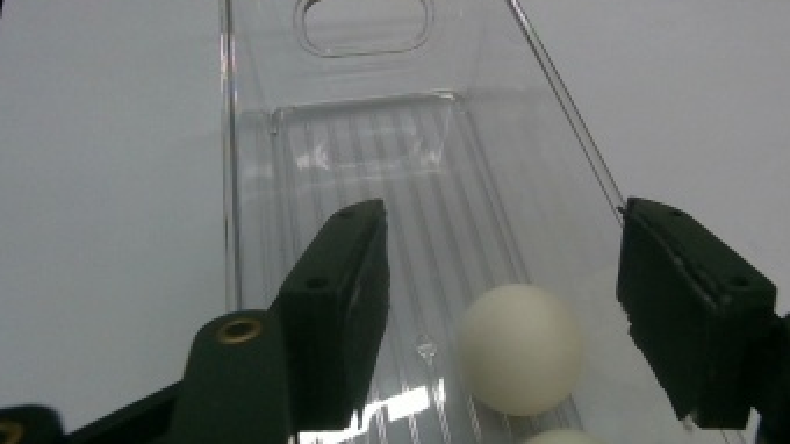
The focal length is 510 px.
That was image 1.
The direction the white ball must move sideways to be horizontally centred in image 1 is left.
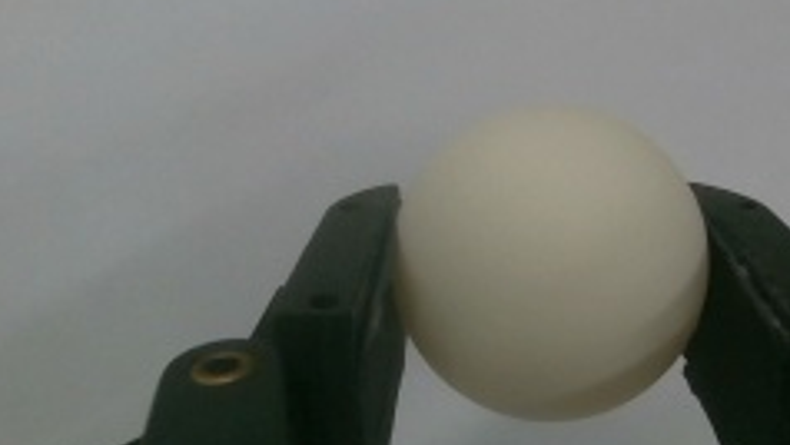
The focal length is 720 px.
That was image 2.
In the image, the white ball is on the right.
